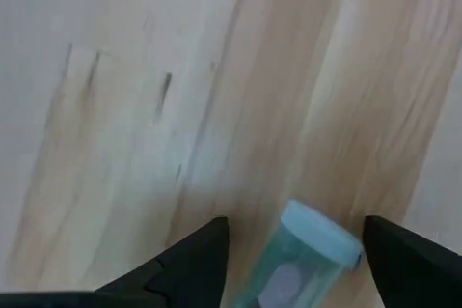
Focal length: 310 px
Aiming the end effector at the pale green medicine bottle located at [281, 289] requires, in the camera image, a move down.
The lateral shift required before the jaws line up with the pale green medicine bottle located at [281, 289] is 0.2 inches left.
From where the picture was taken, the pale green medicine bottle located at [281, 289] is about 4.2 inches away.
